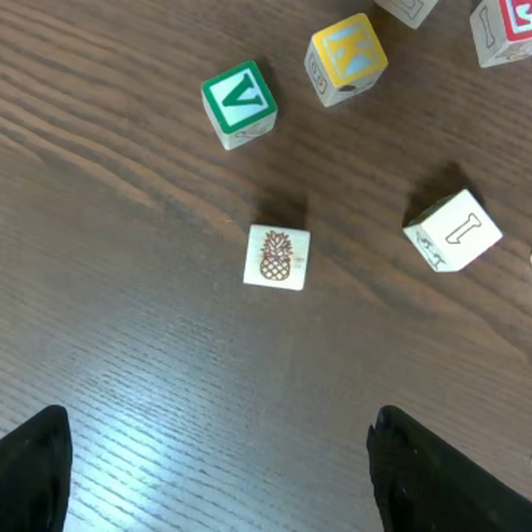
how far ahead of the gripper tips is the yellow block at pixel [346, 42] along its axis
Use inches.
7.6 in.
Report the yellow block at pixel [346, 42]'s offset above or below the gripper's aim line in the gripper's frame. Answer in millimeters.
The gripper should go 68 mm up.
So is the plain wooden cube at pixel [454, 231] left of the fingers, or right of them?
I'm going with right.
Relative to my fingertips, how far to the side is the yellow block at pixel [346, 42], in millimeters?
It comes to 66 mm right.
